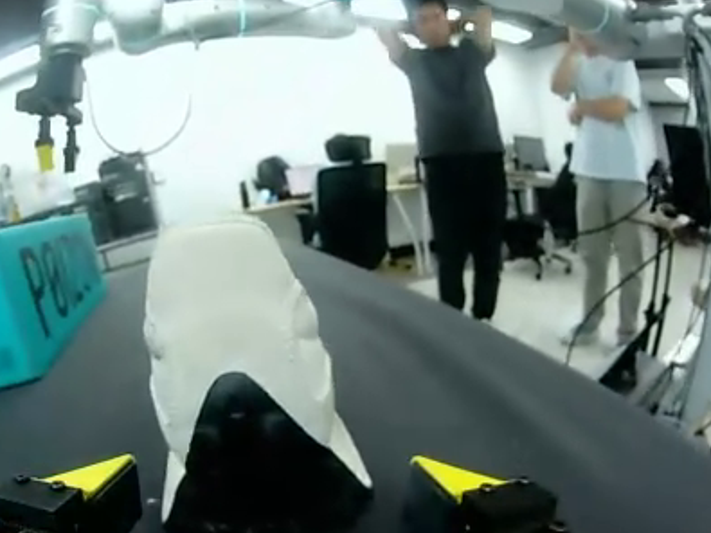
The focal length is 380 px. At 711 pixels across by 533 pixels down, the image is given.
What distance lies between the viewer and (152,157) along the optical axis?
2701mm

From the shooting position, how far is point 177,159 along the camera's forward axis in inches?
109.91

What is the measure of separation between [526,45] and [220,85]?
3917mm

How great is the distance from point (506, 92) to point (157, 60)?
3.756 metres

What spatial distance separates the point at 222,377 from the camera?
9.8cm

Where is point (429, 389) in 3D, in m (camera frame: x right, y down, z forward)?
(0.048, 0.074, 0.224)

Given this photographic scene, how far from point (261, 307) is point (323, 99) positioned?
3.467 metres

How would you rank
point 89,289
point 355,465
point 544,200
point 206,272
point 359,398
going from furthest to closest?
1. point 544,200
2. point 89,289
3. point 359,398
4. point 355,465
5. point 206,272

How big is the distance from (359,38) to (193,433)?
12.796 feet

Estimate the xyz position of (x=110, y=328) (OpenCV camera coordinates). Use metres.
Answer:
(-0.300, 0.071, 0.394)

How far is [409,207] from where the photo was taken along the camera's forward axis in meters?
3.439

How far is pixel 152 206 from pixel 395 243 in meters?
2.213

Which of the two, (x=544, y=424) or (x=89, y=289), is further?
(x=89, y=289)

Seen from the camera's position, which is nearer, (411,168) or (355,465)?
(355,465)

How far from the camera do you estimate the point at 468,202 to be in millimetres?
1612

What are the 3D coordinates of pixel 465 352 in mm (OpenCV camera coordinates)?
(82, 59, 265)

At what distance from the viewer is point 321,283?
48.5cm

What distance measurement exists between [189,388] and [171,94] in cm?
330.7

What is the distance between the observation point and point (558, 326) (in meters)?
1.979

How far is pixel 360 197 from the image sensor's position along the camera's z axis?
2214mm

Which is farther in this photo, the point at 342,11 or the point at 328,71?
the point at 328,71

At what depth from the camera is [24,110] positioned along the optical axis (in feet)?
1.256

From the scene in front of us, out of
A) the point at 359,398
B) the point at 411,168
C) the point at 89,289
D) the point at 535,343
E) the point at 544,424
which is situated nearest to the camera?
the point at 544,424
